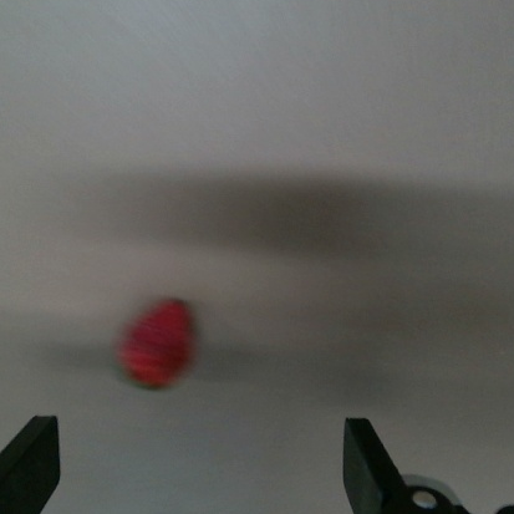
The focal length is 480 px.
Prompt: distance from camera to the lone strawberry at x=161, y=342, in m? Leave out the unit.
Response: 0.201

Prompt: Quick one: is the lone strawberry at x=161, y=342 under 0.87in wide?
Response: no

